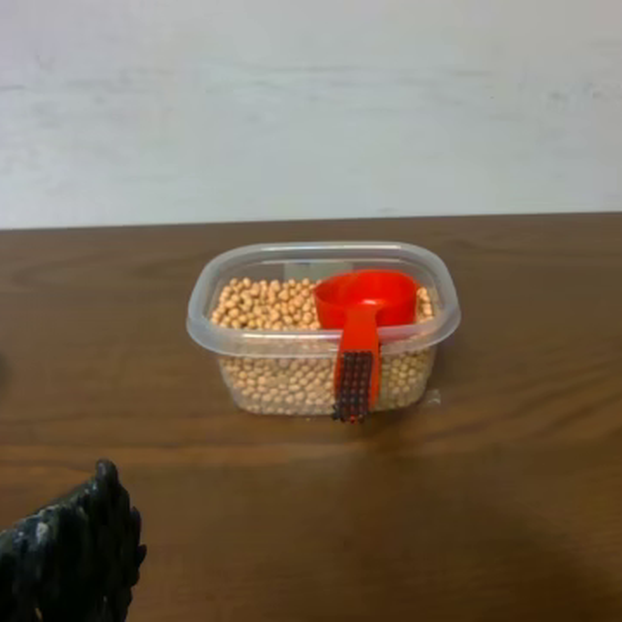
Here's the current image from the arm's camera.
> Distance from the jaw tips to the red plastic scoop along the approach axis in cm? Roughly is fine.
The red plastic scoop: 22 centimetres.
